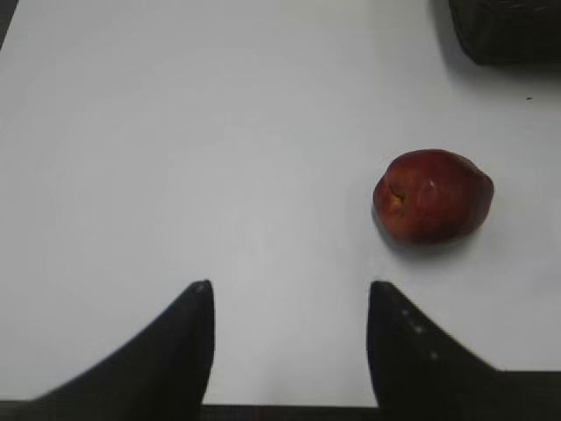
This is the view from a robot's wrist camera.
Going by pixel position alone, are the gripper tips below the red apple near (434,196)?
Yes.
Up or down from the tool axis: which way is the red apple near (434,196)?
Shift down.
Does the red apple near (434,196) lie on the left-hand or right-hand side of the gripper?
The answer is right.
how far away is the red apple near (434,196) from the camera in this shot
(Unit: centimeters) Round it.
It's about 29cm away.
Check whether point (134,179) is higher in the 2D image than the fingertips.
Yes.
